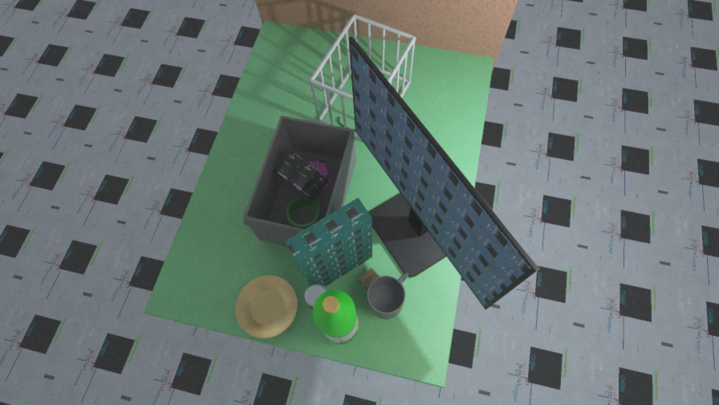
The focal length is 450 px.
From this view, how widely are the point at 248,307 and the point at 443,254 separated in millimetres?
528

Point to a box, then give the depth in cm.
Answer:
(301, 175), 113.3 cm

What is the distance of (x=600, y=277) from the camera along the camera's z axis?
203.3 centimetres

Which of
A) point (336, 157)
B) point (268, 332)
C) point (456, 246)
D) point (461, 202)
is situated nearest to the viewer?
point (461, 202)

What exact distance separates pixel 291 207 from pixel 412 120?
1.749 feet

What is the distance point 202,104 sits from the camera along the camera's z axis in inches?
97.37

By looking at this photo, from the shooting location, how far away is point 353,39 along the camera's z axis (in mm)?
882

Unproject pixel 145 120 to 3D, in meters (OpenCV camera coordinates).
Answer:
(-1.164, -0.448, 2.445)

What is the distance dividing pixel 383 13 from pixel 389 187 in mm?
556

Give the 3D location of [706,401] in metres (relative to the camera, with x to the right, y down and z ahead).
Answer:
(1.409, 0.806, 1.823)

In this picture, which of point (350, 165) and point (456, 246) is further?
point (350, 165)

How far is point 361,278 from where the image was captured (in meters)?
1.16

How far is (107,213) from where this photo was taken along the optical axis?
2.23 m

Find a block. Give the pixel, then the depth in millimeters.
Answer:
(368, 278), 1157 millimeters

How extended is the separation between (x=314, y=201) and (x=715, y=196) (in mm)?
2070

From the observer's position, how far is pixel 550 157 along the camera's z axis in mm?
2280

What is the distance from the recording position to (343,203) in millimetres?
1263

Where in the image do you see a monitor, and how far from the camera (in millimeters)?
[430, 195], 936 millimeters

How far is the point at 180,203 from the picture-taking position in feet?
7.36

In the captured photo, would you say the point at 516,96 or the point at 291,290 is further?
the point at 516,96
